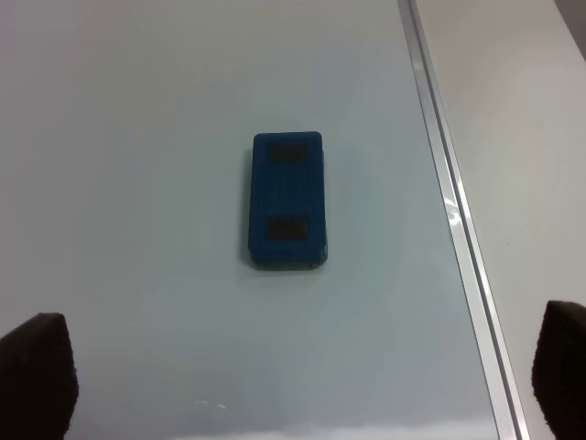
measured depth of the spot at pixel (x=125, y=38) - 0.584 m
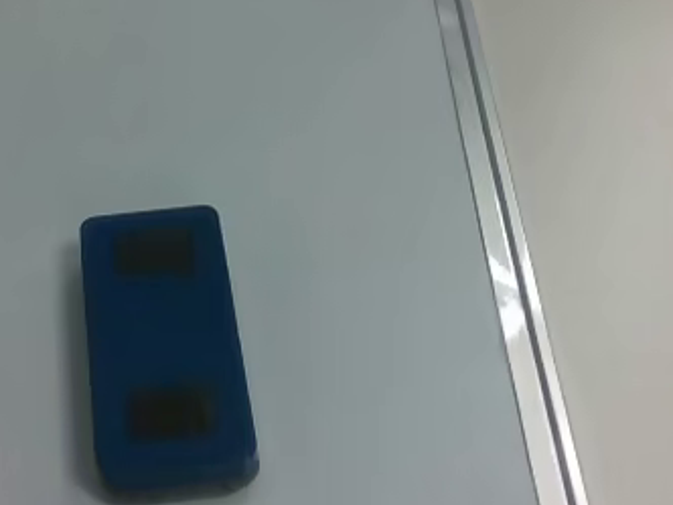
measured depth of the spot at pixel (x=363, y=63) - 0.580 m
